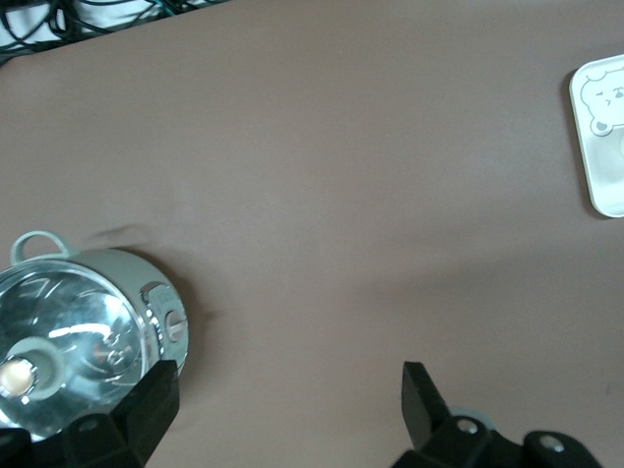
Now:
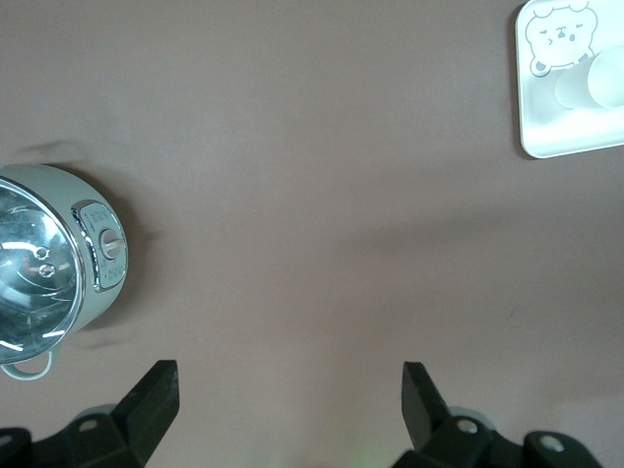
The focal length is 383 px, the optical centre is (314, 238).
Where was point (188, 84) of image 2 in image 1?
[249, 165]
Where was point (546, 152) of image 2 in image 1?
[621, 211]
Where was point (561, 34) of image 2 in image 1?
[619, 95]
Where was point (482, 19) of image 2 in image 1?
[534, 86]
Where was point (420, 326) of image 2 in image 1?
[501, 407]
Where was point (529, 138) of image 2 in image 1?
[599, 196]
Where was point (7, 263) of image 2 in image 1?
[72, 348]
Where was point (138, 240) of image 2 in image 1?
[198, 319]
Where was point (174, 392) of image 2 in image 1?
on the gripper
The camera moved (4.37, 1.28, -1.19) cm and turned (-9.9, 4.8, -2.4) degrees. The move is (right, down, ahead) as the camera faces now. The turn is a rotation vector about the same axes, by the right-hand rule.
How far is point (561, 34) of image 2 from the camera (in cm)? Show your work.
In image 1: (619, 95)
Lens distortion: small
Without the rotation = (619, 95) rotated by (9.9, -4.8, 2.4) degrees = (598, 39)
Parallax in x = 598 − 561 = 37 px
Pixels from centre = 598 − 314 = 284 px
Depth = (focal length × move right − pixels from centre × move ahead) / parallax = (383 × 4.37 − 284 × (-1.19)) / 37 = (1673.71 − (-337.96)) / 37 = 2011.67 / 37 = 54.4 cm
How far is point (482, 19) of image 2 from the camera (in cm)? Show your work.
In image 1: (534, 86)
Lens distortion: small
Without the rotation = (534, 86) rotated by (9.9, -4.8, 2.4) degrees = (517, 22)
Parallax in x = 517 − 482 = 35 px
Pixels from centre = 517 − 314 = 203 px
Depth = (focal length × move right − pixels from centre × move ahead) / parallax = (383 × 4.37 − 203 × (-1.19)) / 35 = (1673.71 − (-241.57)) / 35 = 1915.28 / 35 = 54.7 cm
